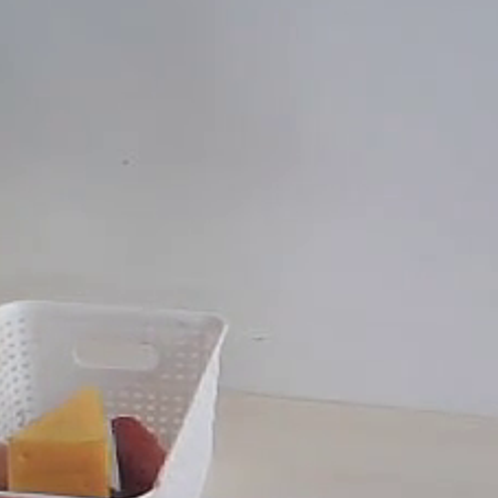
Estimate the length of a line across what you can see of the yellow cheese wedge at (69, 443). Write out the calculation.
Real size ≈ 4.8 cm
Endpoints: (9, 443), (108, 443)
Size in the image = 108 − 9 = 99 px
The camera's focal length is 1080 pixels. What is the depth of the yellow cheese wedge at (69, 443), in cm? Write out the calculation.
Depth = focal length × real size / size in the image = 1080 × 4.8 / 99 = 52.4 cm
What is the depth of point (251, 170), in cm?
69.7
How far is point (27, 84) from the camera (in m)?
0.700
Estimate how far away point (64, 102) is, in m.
0.700
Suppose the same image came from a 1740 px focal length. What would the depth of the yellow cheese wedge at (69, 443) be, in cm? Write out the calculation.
Depth = focal length × real size / size in the image = 1740 × 4.8 / 99 = 84.4 cm
